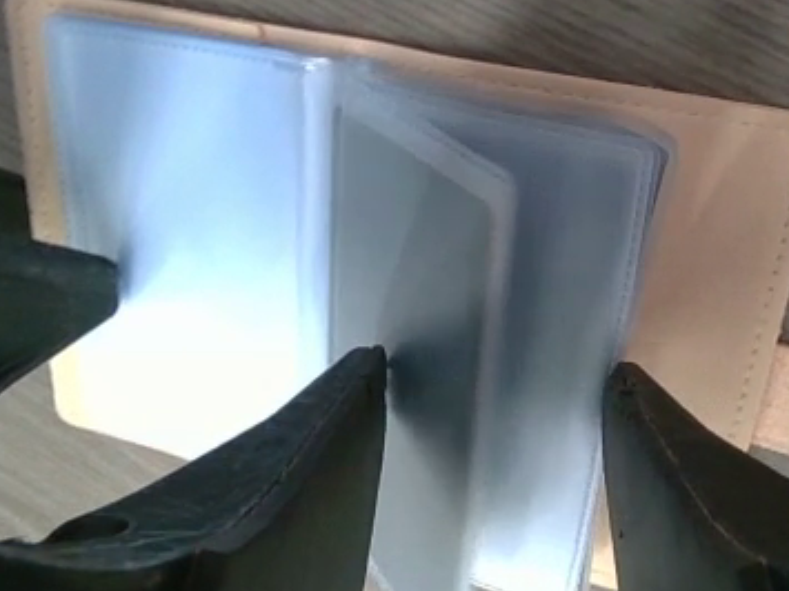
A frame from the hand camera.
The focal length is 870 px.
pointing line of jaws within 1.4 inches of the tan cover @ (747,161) no
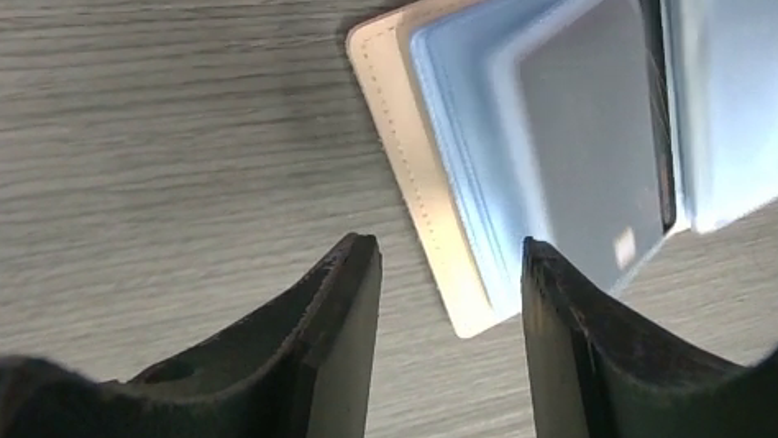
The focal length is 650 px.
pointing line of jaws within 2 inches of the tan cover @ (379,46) yes
